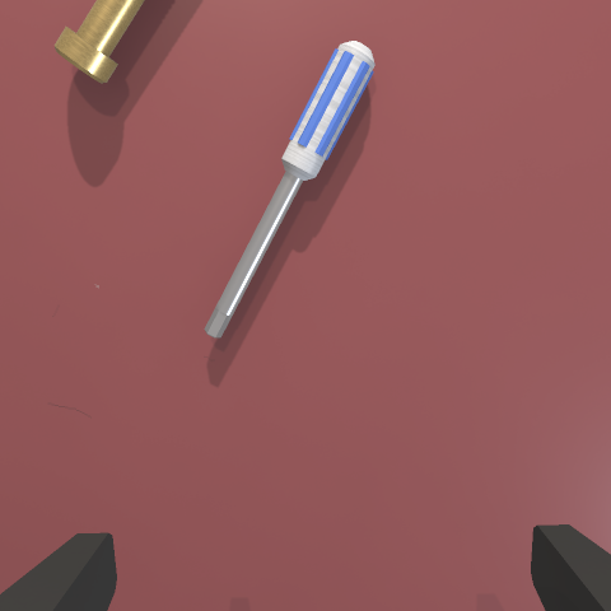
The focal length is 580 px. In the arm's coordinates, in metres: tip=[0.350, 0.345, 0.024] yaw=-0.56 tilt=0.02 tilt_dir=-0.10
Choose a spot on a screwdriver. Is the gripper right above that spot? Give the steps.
Screwdriver: at (301, 162)
Going straight down, the gripper lands at: (313, 379)
Gap right in the image ≈ -0.002 m
Gap up in the image ≈ 0.082 m
Image right, in the arm's axes = (cos(yaw), sin(yaw)) = (cos(-0.56), sin(-0.56)) = (0.847, -0.531)
Image up, in the arm's axes = (-sin(yaw), cos(yaw)) = (0.531, 0.847)
Move = gap right × image right + gap up × image up = -0.002 × (0.847, -0.531) + 0.082 × (0.531, 0.847) = (0.042, 0.071) m
Goal = tip + move = (0.350, 0.345) + (0.042, 0.071) = (0.392, 0.416) m
Length of the move = √(0.042² + 0.071²) = 0.082 m
Lined up (within 0.02 m)? 0.082 ≥ 0.02, so no
